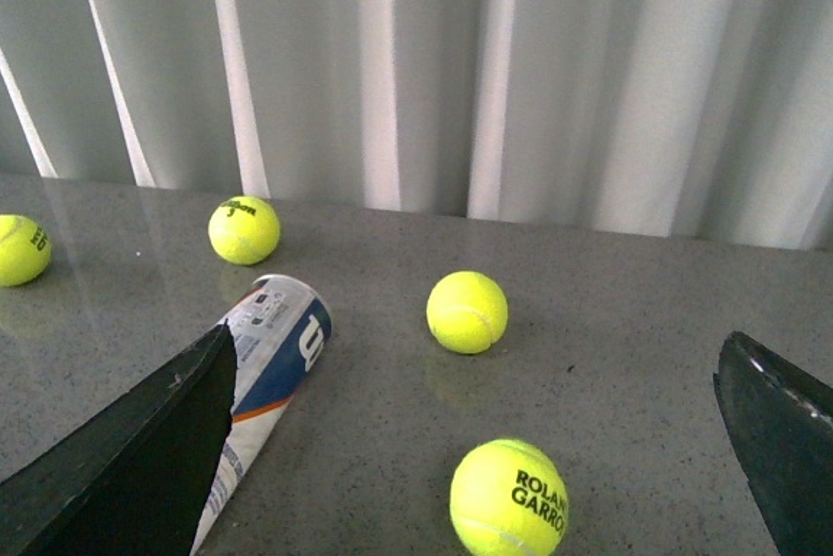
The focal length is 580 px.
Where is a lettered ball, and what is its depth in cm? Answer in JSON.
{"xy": [509, 498], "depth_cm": 30.2}
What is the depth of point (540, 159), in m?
0.643
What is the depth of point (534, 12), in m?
0.547
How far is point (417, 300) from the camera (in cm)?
54.9
